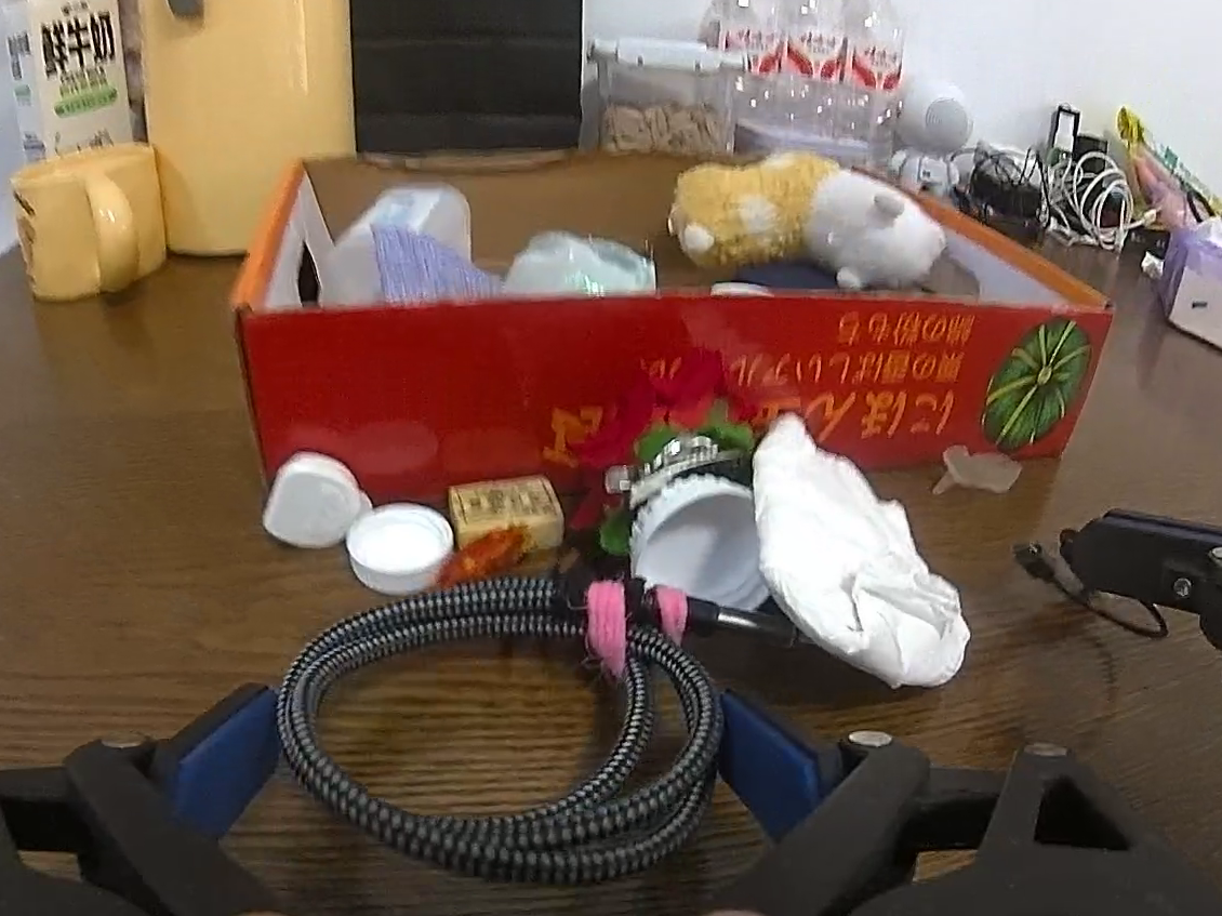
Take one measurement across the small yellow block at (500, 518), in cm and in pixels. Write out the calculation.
True size ≈ 3.2 cm
Endpoints: (453, 525), (561, 511)
Size in pixels = √((561 - 453)² + (525 - 511)²) = 109 px
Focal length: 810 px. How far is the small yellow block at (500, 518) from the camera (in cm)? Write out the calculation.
Depth = focal length × true size / size in pixels = 810 × 3.2 / 109 = 23.8 cm
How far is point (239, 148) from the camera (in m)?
0.438
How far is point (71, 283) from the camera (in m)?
0.421
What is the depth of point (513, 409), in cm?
23.5
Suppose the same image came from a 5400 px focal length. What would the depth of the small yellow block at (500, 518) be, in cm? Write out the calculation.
Depth = focal length × true size / size in pixels = 5400 × 3.2 / 109 = 158.5 cm
